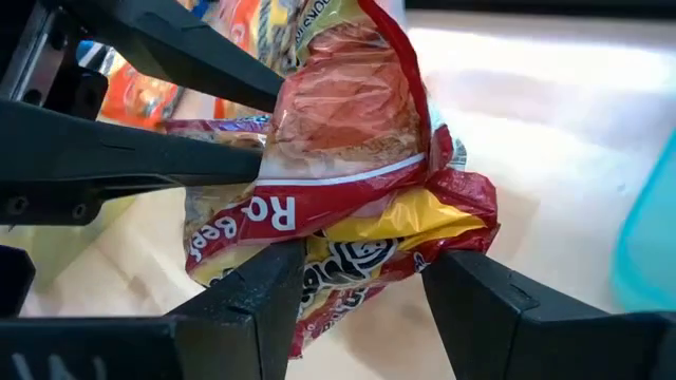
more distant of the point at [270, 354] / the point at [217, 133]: the point at [217, 133]
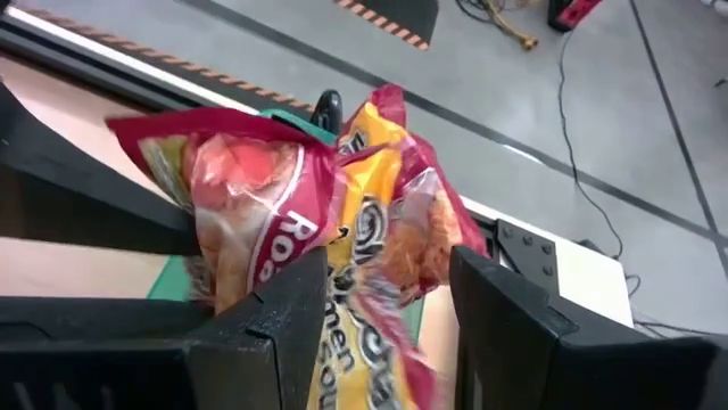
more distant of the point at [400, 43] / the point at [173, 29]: the point at [400, 43]
